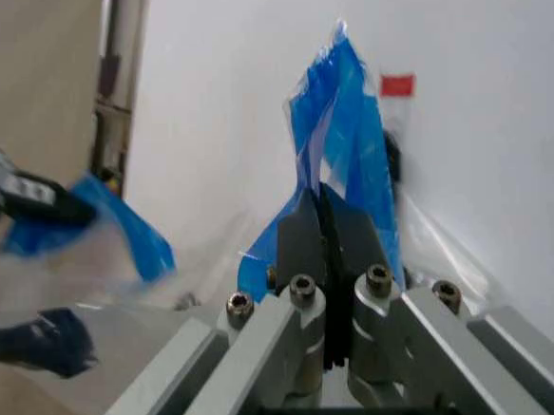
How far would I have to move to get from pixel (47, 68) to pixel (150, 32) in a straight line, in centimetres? Around 127.3 centimeters.
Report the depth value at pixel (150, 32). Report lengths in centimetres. Around 91.0 centimeters.
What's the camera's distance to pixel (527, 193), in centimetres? Around 35.5 centimeters.
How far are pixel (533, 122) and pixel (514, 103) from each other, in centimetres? Around 2.7 centimeters.
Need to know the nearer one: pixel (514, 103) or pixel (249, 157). Pixel (514, 103).
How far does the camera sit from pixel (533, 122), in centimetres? Around 35.4 centimeters.
